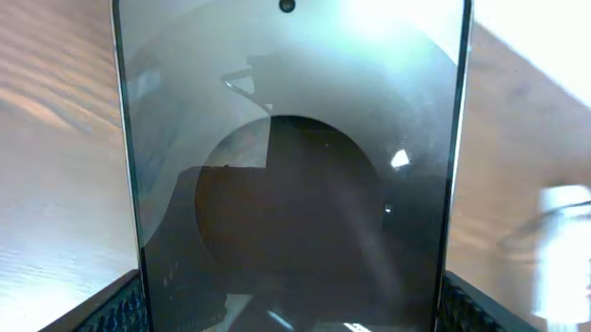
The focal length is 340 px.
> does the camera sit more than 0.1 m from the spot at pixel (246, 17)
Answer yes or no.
no
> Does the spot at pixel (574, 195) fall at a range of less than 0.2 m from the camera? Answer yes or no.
no
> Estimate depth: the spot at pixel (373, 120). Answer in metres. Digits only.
0.082
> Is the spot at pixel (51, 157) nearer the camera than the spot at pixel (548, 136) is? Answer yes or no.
yes
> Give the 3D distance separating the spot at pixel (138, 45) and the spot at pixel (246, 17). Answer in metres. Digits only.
0.026
